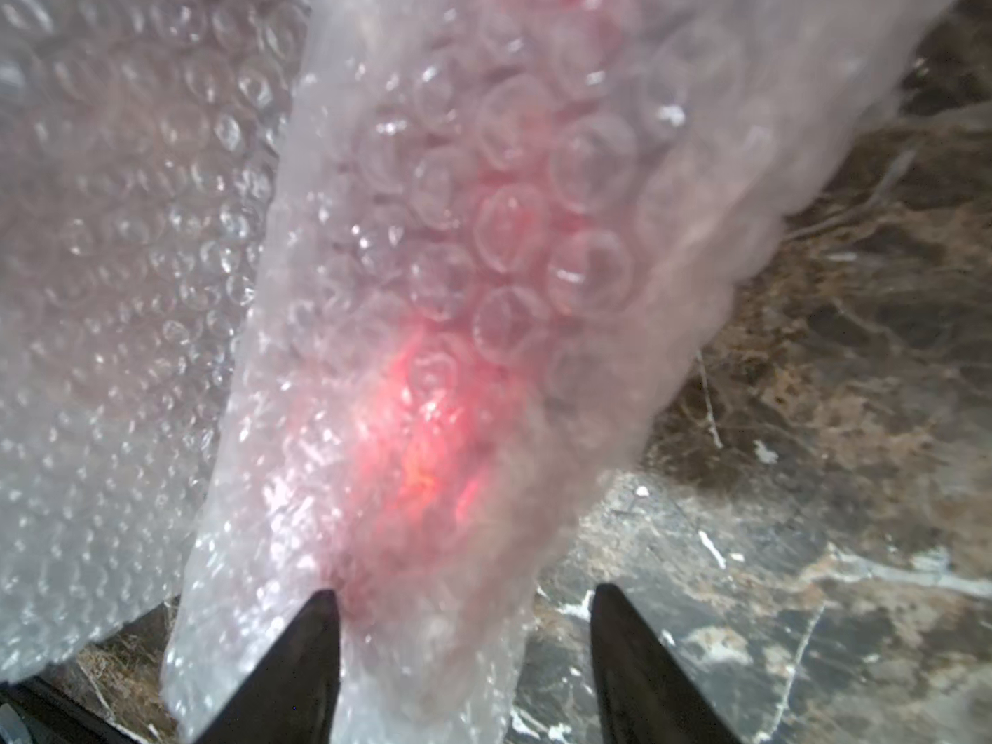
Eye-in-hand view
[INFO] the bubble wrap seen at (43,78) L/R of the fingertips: Left.
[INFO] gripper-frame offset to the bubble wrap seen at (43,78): Left: 71 mm, up: 90 mm, forward: 25 mm.
